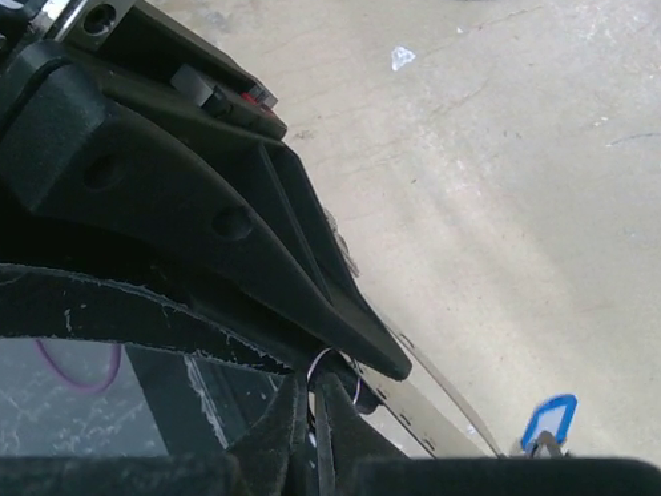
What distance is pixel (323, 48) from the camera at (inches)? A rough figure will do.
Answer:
17 inches.
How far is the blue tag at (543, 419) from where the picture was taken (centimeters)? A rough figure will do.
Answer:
35 centimeters.
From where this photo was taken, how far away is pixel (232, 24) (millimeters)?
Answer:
452 millimeters.
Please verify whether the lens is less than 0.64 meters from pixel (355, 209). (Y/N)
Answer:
Y.
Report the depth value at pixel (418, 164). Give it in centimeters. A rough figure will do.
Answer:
39 centimeters.
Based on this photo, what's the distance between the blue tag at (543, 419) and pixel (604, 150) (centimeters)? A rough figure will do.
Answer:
17 centimeters.
